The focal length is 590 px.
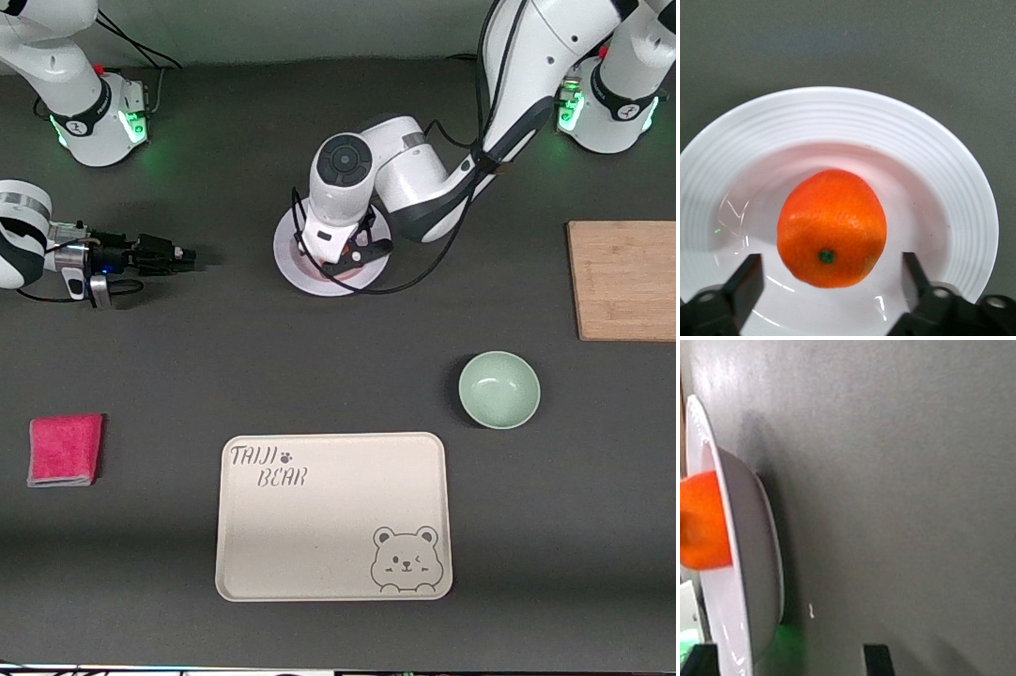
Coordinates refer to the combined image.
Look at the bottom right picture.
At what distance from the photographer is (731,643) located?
1.385 ft

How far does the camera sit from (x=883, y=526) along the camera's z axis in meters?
0.209

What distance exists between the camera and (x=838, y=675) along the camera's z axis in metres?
0.285

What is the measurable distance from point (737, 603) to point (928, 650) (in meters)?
0.240

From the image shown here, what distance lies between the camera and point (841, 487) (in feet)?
0.793

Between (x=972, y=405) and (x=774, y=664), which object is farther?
(x=774, y=664)

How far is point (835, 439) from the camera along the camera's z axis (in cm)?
23.9

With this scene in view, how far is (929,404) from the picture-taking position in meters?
0.165

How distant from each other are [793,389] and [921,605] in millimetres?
138

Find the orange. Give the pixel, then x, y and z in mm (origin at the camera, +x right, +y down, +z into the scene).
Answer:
(699,521), at (-94, 8, 368)

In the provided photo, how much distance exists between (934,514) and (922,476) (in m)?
0.012

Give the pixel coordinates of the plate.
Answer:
(735, 582)

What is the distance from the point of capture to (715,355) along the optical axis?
0.474m

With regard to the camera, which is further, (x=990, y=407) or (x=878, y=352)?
(x=878, y=352)

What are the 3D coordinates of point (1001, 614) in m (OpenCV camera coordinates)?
(0.038, 0.026, 0.149)

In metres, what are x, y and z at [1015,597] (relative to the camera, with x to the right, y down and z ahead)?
(0.039, 0.021, 0.143)

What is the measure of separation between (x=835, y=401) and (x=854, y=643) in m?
0.103

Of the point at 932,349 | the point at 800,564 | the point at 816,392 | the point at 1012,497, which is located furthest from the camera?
the point at 800,564

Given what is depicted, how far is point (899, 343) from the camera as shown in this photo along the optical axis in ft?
0.577
